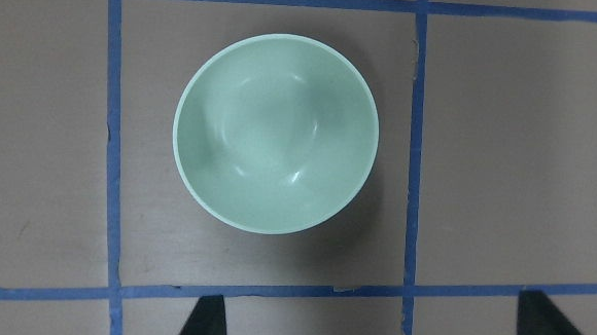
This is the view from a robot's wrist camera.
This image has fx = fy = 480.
How far left or right of the fingertips is the green bowl @ column 277, row 122? Answer in a sentence.
It's 5.7 cm left.

Along the approach vector, what's the offset from the TCP to the green bowl @ column 277, row 122? Tell me briefly.
23.9 cm in the pointing direction.

Which direction, up or down in its own view, must the hand go to point right at the green bowl @ column 277, row 122? Tell me briefly.
Looks like up.

